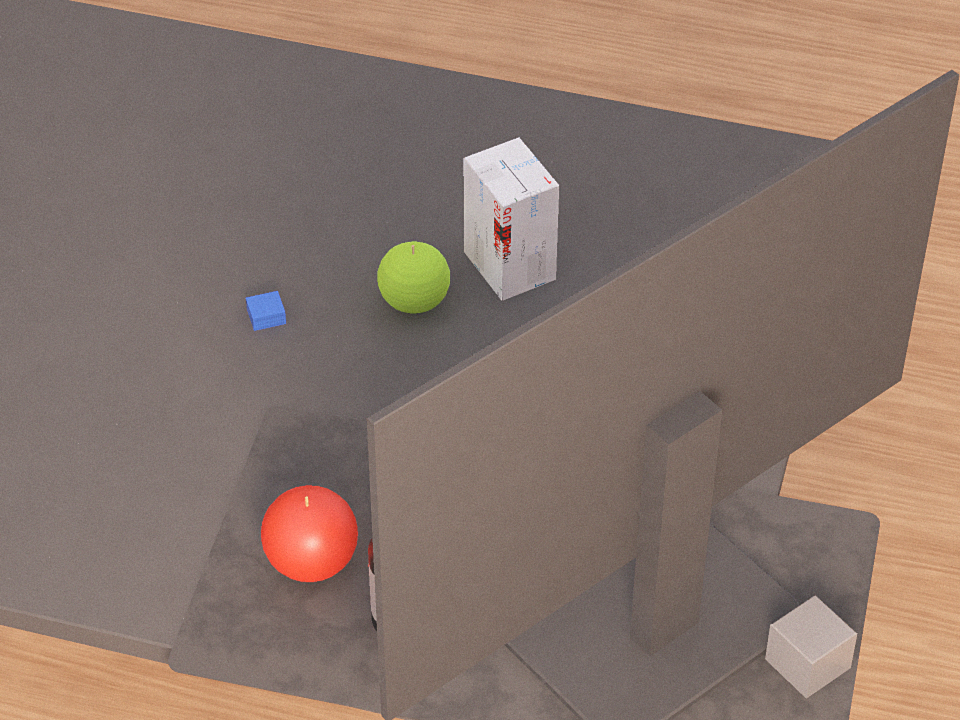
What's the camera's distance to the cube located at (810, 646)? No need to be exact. 2.0 m
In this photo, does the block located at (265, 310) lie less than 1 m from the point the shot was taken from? no
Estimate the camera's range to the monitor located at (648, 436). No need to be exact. 1.9 m
